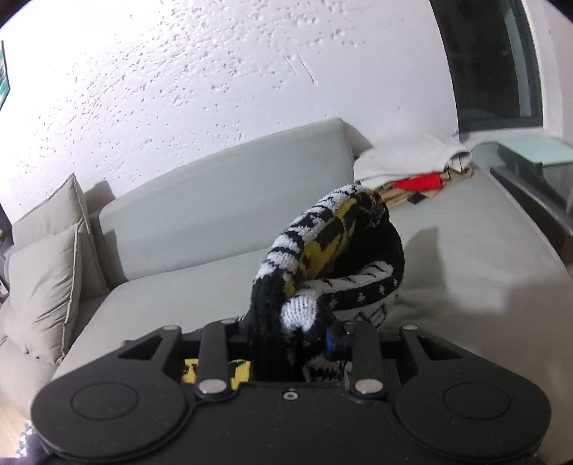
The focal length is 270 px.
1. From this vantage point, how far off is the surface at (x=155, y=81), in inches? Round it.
23 in
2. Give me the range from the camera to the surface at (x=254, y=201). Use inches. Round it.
25 in
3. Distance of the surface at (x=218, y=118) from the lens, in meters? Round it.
0.66 m
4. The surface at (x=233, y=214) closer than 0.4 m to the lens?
Nope
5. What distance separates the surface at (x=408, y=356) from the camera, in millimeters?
74 mm
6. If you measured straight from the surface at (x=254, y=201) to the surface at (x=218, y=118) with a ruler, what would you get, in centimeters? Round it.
27 cm
